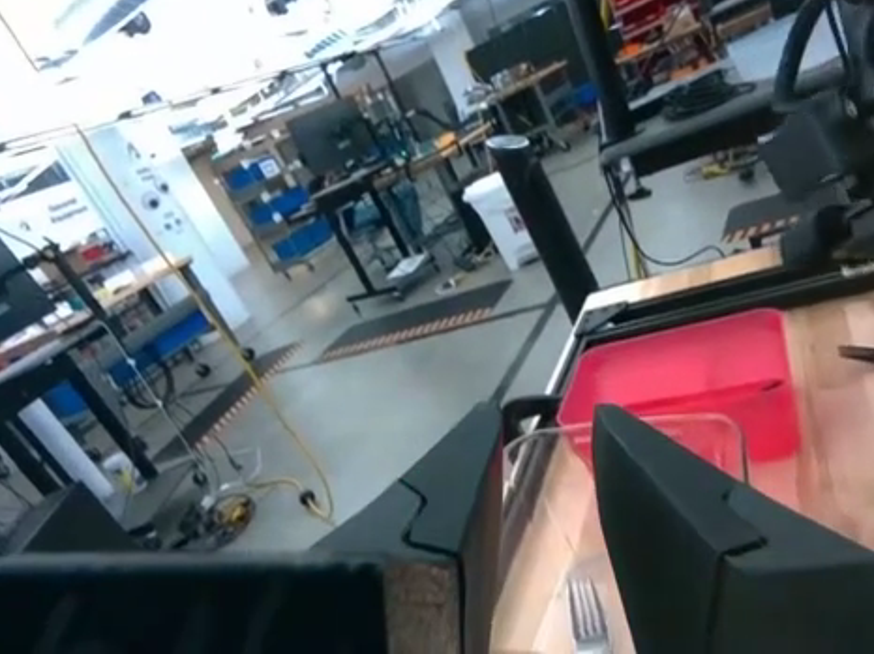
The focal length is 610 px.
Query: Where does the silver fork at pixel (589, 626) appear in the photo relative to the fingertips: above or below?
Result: In the photo, the silver fork at pixel (589, 626) is below the fingertips.
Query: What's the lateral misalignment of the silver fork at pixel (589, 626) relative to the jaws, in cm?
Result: Roughly 5.2 centimetres right.
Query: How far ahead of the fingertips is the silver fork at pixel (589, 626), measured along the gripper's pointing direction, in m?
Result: Estimated 0.204 metres.
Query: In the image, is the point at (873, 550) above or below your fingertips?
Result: The point at (873, 550) appears below the fingertips in the image.
